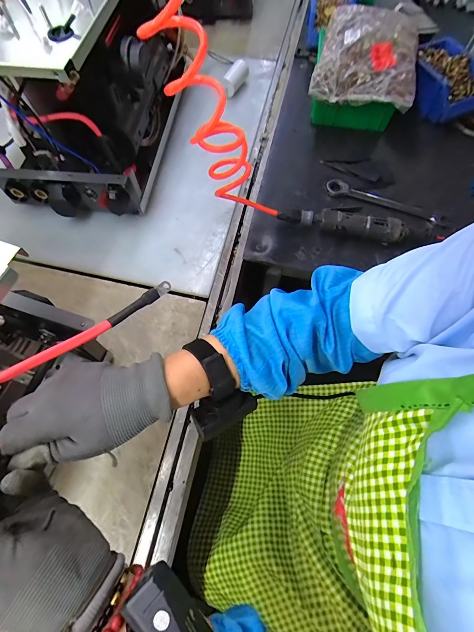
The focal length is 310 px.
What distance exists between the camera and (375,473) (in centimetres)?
25.8

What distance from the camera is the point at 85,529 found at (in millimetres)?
251

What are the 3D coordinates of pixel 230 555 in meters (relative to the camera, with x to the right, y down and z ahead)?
(-0.011, 0.376, 0.492)

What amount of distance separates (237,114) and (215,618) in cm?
86.8

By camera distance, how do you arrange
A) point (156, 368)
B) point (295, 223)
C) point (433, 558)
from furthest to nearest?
point (295, 223) → point (156, 368) → point (433, 558)

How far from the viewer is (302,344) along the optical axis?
31.9cm

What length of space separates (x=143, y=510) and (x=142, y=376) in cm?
23.0

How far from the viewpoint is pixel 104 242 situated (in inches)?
22.25

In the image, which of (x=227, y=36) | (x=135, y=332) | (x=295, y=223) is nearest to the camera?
(x=135, y=332)

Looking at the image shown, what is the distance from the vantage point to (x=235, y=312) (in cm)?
34.2

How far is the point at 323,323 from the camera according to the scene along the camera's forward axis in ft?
1.066

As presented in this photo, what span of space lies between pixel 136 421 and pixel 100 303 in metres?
0.306

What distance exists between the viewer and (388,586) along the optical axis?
0.720 feet

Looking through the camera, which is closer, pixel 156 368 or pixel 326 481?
pixel 156 368

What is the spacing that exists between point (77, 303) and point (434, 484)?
1.704 feet

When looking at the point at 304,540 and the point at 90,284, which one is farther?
the point at 90,284

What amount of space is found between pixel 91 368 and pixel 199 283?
27.5 centimetres

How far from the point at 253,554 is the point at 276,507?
0.076 m

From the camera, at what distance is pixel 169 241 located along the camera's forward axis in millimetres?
567

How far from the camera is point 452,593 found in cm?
19.2

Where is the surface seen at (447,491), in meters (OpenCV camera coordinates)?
(0.138, 0.115, 0.207)

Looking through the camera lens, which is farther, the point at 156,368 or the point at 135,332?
the point at 135,332

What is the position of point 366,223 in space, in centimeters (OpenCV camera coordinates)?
(22.2, -15.8, 53.7)
